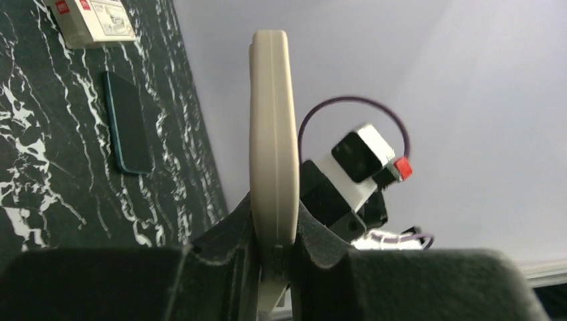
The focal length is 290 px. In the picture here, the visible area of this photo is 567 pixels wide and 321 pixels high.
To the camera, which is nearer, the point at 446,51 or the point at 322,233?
the point at 322,233

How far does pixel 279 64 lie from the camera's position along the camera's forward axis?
98 millimetres

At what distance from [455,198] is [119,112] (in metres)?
0.787

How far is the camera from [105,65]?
400 mm

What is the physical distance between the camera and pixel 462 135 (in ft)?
2.379

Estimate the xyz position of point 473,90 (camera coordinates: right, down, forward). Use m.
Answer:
(0.484, -0.180, 0.707)

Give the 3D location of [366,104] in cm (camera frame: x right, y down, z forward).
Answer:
(22.8, -15.1, 74.3)

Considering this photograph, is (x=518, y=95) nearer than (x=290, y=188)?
No

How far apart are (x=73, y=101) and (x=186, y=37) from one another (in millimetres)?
500

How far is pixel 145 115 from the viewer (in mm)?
472

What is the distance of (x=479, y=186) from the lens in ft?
2.425

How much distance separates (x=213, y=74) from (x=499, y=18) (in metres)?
0.714

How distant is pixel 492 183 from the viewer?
2.410 ft

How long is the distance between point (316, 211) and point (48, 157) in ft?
0.868

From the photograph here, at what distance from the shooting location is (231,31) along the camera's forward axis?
2.471ft

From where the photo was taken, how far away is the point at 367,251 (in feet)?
0.108

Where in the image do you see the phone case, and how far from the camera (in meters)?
(273, 134), 0.084 meters

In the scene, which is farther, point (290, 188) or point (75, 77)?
point (75, 77)
